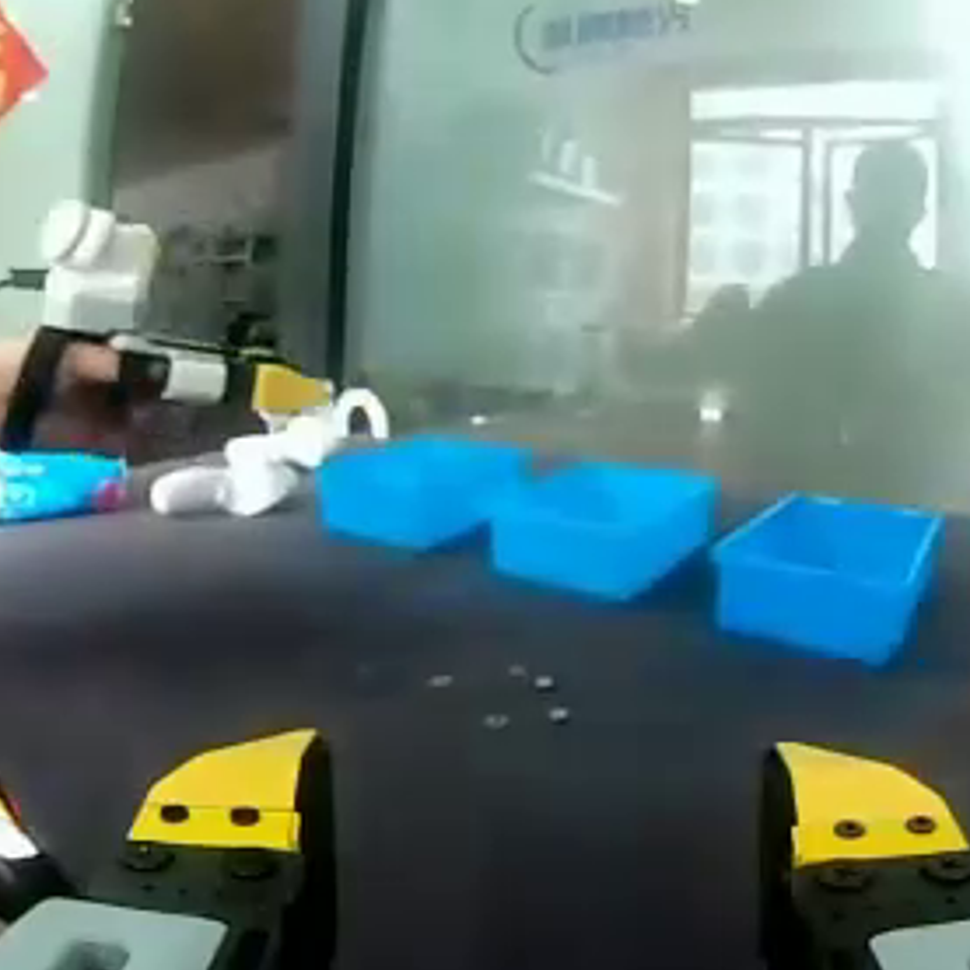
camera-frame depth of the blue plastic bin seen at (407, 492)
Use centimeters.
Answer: 53.8 centimetres
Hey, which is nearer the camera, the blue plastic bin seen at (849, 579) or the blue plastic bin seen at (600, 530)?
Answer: the blue plastic bin seen at (849, 579)
